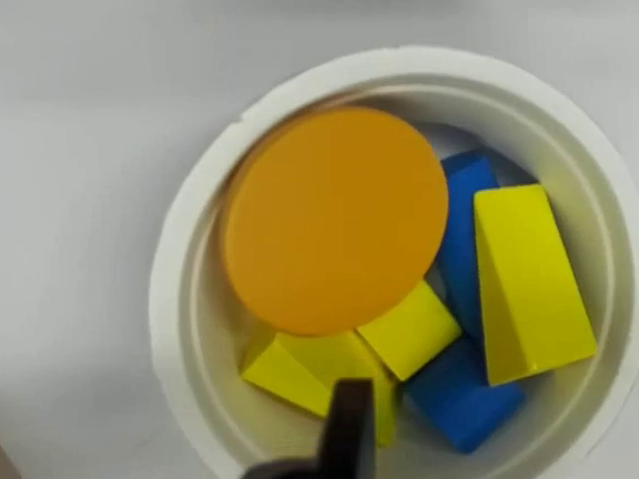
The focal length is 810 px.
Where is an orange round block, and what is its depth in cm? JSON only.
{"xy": [335, 200], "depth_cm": 23.3}
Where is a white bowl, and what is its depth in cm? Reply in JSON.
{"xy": [438, 85], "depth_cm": 23.9}
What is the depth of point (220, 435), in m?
0.238
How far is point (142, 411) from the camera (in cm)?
28.9
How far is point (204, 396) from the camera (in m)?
0.236
